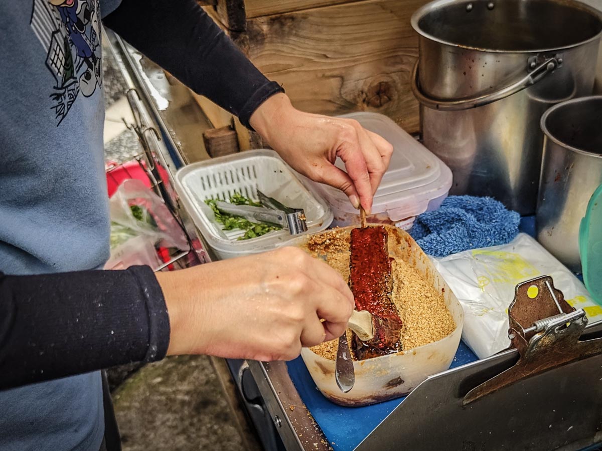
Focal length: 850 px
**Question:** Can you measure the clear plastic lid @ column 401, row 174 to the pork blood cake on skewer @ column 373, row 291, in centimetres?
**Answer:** It's about 22.8 centimetres.

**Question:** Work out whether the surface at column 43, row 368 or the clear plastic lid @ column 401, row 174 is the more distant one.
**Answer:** That would be the clear plastic lid @ column 401, row 174.

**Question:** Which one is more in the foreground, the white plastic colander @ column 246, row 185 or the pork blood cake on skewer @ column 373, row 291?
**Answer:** The pork blood cake on skewer, by the look of it.

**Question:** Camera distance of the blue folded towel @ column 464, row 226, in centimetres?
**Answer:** Looks like 109.9 centimetres.

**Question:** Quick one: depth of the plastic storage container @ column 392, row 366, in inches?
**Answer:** 35.4 inches.

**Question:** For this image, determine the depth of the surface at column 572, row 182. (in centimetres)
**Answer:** Approximately 101.4 centimetres.

